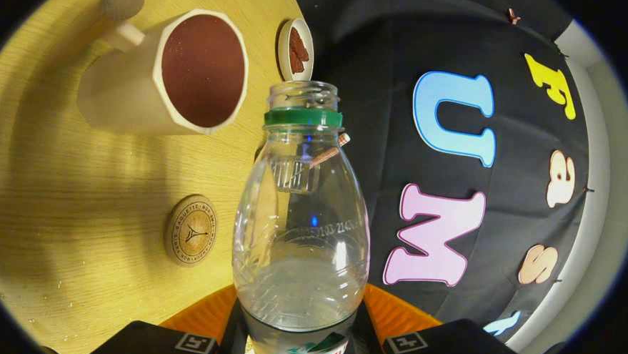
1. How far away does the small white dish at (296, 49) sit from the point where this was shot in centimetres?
49.7
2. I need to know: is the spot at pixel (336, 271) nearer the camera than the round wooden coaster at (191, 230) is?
Yes
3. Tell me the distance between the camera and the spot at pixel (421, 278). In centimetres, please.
62.4
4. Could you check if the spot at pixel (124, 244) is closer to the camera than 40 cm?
Yes
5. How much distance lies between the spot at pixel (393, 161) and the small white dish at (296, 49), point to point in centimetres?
43.6
